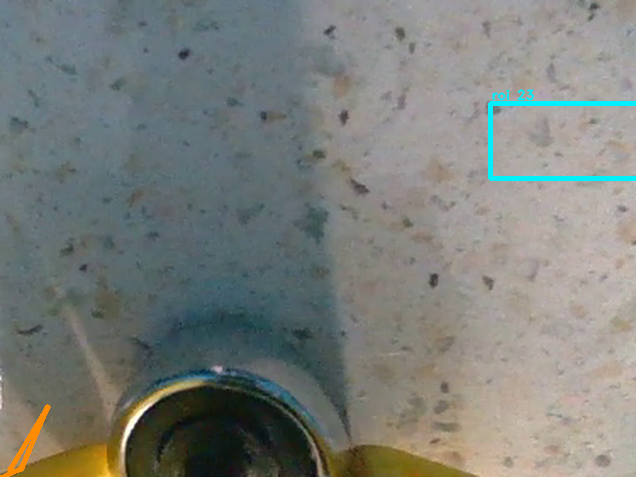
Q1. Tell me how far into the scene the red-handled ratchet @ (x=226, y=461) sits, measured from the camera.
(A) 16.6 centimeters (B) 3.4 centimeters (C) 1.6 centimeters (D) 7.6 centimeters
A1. (D) 7.6 centimeters

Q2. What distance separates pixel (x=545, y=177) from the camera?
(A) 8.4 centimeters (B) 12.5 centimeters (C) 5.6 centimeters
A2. (A) 8.4 centimeters

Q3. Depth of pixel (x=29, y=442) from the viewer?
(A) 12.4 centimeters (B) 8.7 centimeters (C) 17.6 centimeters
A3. (B) 8.7 centimeters

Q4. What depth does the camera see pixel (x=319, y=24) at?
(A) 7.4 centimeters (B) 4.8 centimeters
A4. (A) 7.4 centimeters

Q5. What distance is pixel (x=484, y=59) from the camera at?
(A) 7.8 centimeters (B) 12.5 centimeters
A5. (A) 7.8 centimeters

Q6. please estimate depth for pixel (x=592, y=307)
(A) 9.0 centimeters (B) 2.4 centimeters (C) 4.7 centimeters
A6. (A) 9.0 centimeters

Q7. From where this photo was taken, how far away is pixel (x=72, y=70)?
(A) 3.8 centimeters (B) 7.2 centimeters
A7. (B) 7.2 centimeters

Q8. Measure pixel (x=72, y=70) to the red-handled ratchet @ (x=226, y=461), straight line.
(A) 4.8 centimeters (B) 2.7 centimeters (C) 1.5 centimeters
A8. (A) 4.8 centimeters

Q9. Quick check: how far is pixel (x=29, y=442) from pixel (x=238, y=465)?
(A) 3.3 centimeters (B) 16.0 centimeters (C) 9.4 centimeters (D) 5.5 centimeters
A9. (A) 3.3 centimeters

